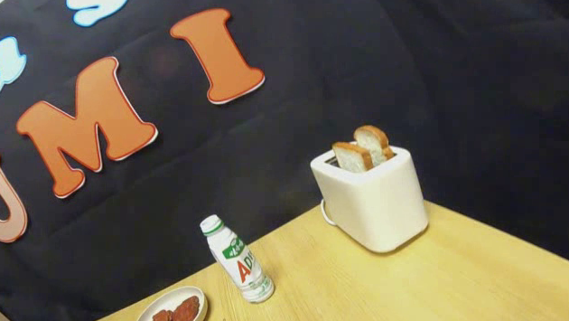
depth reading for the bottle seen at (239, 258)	45.1 cm
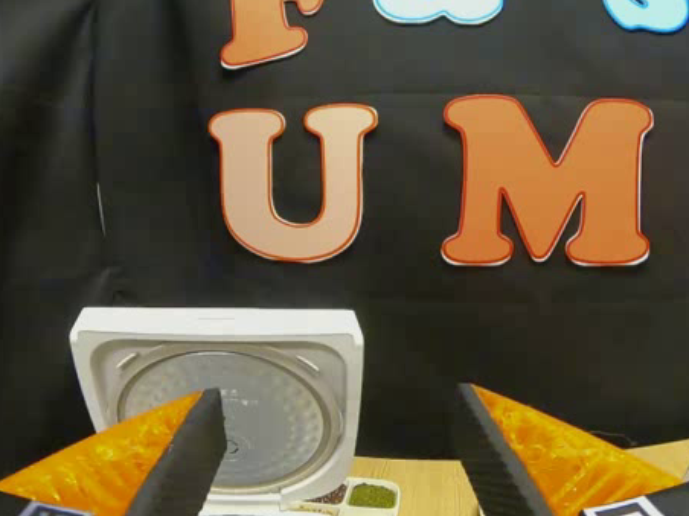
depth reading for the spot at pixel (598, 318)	75.7 cm
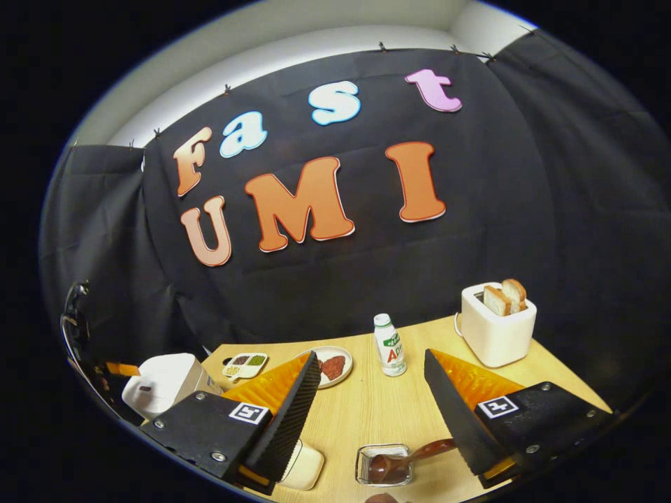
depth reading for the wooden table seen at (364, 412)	36.7 cm
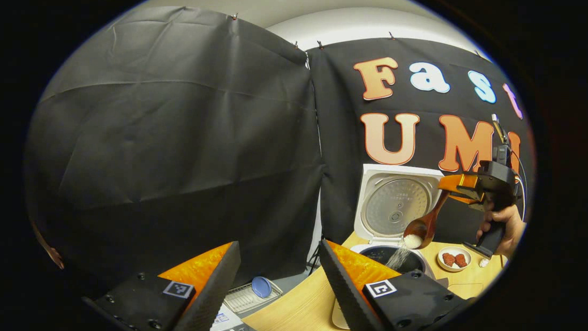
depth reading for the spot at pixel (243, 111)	62.4 cm
